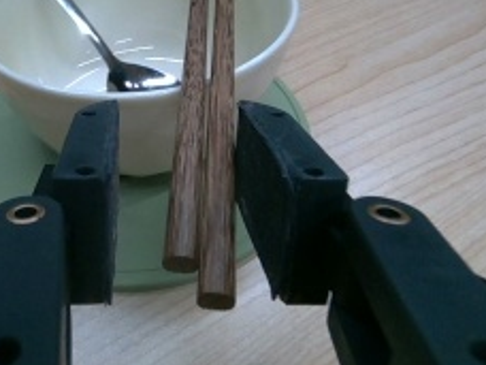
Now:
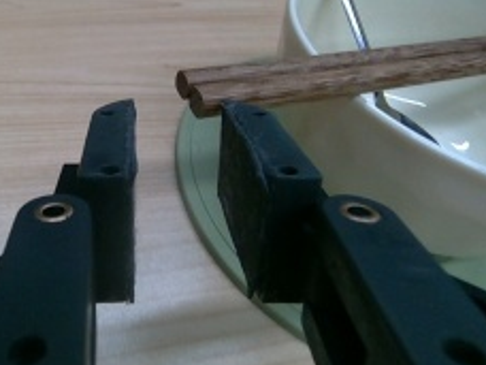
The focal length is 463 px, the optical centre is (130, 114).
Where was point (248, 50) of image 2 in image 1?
hidden
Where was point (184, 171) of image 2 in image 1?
out of view
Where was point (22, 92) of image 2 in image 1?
out of view
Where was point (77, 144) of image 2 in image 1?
out of view
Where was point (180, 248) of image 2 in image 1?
out of view
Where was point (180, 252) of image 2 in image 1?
out of view
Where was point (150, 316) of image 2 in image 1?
out of view
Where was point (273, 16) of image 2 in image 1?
hidden
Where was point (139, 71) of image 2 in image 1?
out of view
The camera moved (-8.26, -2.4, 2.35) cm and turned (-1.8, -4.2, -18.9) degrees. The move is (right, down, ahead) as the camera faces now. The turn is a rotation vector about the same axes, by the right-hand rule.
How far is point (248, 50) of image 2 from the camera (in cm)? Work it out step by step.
In image 1: hidden, so can't triangulate
Estimated depth ≈ 25.3 cm
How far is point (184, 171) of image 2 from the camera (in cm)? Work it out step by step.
In image 1: out of view, so can't triangulate
Estimated depth ≈ 18.2 cm
